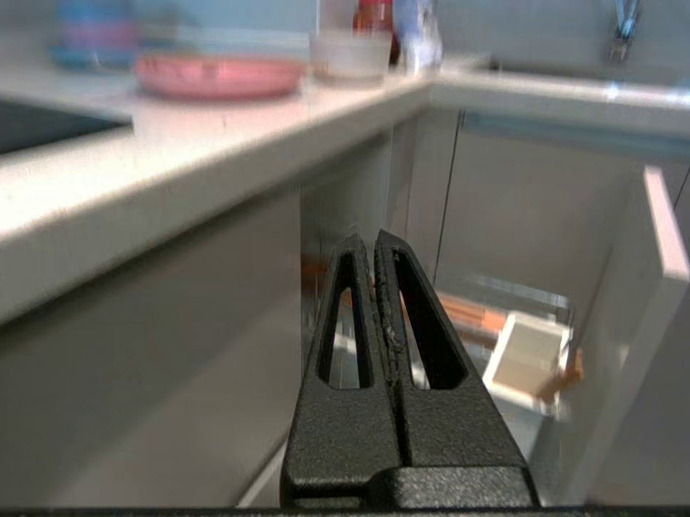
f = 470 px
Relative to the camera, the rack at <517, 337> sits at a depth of 0.626 m.
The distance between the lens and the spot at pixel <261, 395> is 0.522 m.
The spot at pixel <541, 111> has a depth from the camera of 0.662 m.
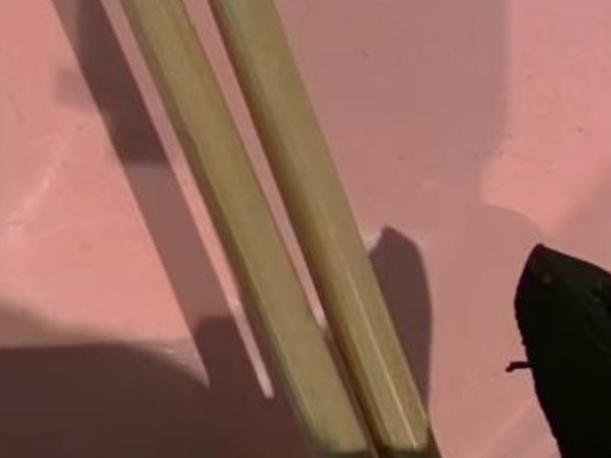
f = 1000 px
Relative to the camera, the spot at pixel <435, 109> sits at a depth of 0.183 m.
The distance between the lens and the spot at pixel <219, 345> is 0.159 m.
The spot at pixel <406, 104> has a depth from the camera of 0.181 m.
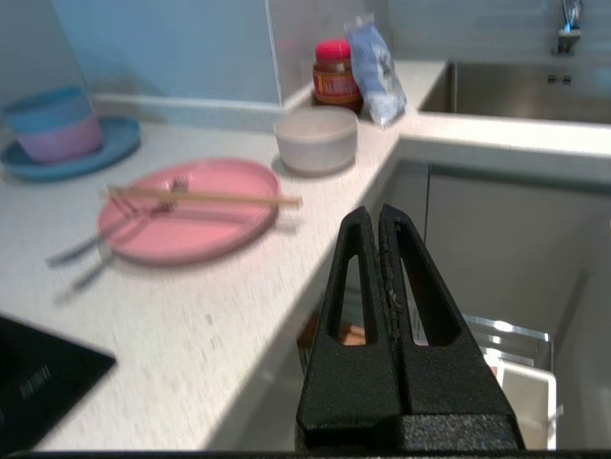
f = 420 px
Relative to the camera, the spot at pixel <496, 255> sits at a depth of 0.685 m.
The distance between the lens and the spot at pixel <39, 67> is 0.745 m.
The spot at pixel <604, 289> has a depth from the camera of 0.506 m.
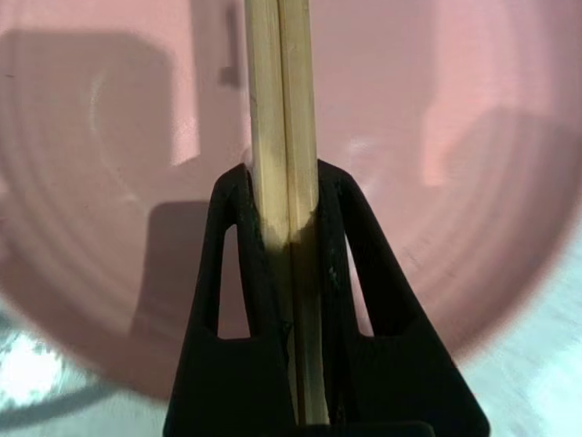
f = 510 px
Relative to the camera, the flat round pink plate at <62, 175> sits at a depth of 0.154 m.
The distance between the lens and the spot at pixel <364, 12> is 0.185 m.
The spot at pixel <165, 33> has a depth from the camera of 0.169 m.
